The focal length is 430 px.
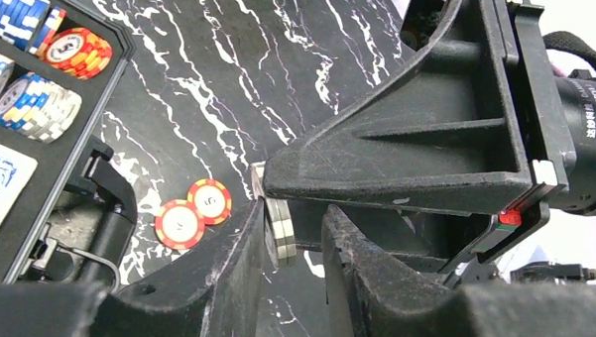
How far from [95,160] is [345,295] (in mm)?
240

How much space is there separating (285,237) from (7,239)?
178 mm

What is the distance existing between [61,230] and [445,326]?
31.0 cm

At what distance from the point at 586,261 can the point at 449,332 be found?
80.0 centimetres

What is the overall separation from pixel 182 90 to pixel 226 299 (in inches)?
13.16

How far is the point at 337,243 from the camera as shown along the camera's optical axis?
0.347 ft

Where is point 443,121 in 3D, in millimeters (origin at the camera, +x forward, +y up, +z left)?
(153, 17, -52)

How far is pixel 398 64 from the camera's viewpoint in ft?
1.99

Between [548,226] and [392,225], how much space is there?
25.39 inches

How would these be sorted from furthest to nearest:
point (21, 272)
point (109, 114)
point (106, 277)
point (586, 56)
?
point (109, 114) > point (106, 277) > point (21, 272) > point (586, 56)

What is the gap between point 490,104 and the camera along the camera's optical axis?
147mm

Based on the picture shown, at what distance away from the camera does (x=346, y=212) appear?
0.586 ft

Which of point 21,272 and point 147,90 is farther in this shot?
point 147,90

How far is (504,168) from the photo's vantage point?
0.442 ft

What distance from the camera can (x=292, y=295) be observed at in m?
0.39

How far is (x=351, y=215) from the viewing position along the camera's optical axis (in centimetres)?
17.9

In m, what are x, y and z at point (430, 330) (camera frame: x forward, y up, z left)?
(0.043, -0.016, -0.013)

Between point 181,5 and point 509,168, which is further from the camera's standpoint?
point 181,5

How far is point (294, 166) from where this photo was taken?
0.14 meters

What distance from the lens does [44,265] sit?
0.24 m

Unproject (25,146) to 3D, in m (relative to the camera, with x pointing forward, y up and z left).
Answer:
(0.250, 0.013, 0.160)

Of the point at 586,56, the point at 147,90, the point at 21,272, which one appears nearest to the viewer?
the point at 586,56

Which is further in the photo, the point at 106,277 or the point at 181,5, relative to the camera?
the point at 181,5
